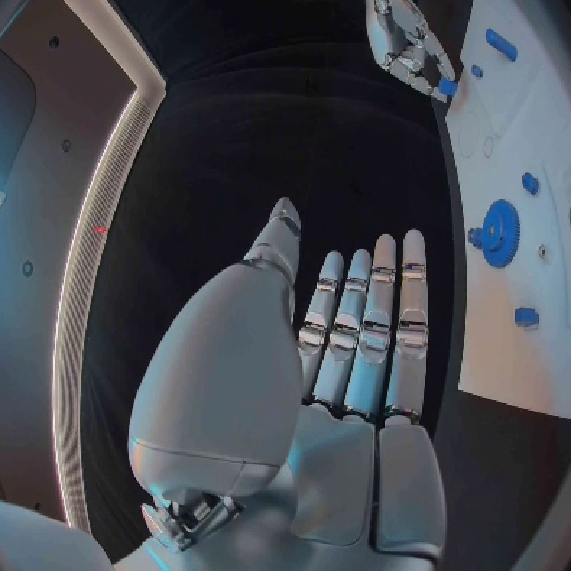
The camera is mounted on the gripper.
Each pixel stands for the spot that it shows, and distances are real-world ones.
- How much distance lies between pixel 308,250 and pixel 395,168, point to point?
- 16.1 in
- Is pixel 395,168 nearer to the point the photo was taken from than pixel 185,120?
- yes
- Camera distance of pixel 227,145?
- 31.9 in
